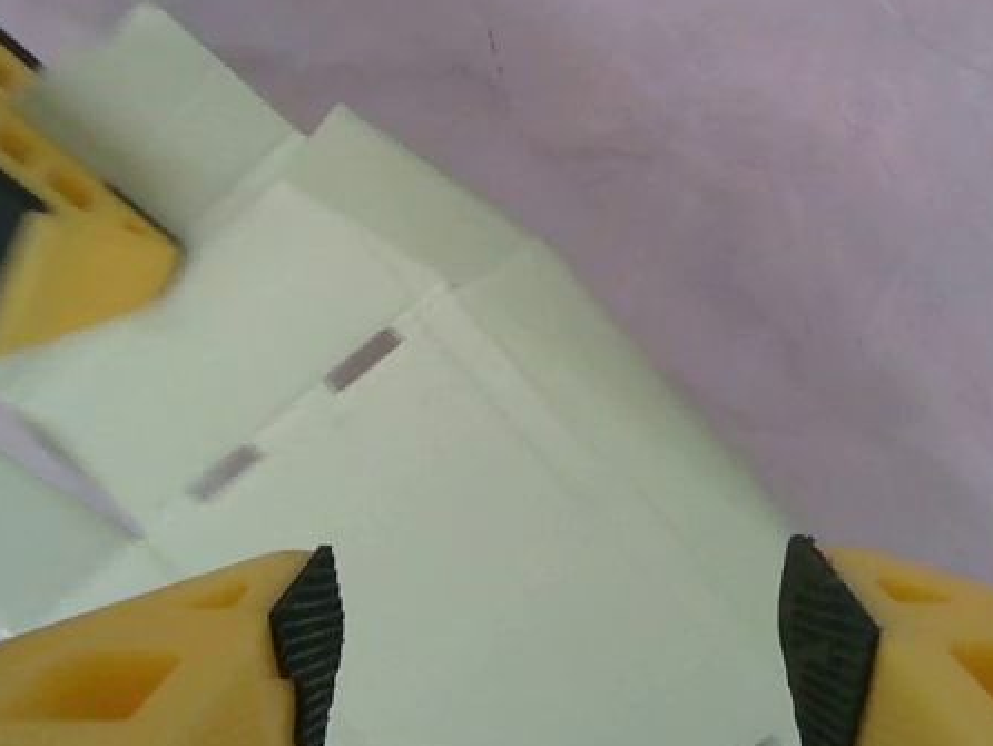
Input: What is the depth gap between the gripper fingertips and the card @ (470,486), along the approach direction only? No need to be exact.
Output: 9 centimetres.
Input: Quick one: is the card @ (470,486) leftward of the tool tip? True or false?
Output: True.
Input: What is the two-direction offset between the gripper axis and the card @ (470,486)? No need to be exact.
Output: 2 centimetres left; 6 centimetres down.
